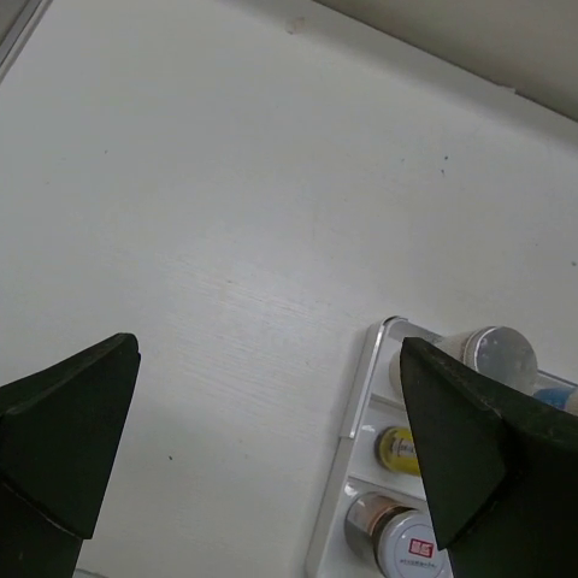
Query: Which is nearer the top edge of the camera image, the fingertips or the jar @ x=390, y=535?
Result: the fingertips
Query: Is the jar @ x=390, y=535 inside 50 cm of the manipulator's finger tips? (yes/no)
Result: yes
